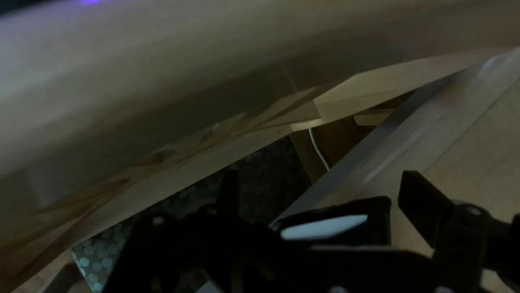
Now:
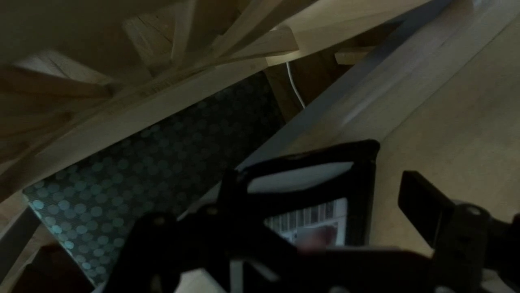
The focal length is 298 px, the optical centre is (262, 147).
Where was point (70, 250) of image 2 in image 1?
out of view
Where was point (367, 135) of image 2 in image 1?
[382, 193]
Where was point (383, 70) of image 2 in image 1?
[394, 139]
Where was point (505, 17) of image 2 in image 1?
[495, 93]
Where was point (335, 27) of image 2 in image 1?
[352, 100]
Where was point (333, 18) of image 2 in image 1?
[349, 93]
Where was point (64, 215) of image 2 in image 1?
[107, 272]
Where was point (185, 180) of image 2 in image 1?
hidden
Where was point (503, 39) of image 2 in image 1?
[496, 111]
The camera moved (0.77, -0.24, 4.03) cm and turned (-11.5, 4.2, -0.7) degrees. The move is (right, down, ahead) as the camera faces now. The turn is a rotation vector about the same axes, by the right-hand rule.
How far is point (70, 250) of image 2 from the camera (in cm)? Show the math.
Same point in image 1: out of view, so can't triangulate
Depth ≈ 41.5 cm
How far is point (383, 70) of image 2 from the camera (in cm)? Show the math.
Same point in image 1: (394, 139)
Lens distortion: small
With the camera's turn undone = (394, 139) rotated by (11.5, -4.2, 0.7) degrees = (372, 81)
Parallax in x = 372 - 383 = -11 px
Pixels from centre = 372 - 262 = 110 px
Depth = (focal length * move right - pixels from centre * move ahead) / parallax = (298 * 0.77 - 110 * 4.03) / (-11) = (229.46 - 443.3) / (-11) = -213.84 / (-11) = 19.4 cm
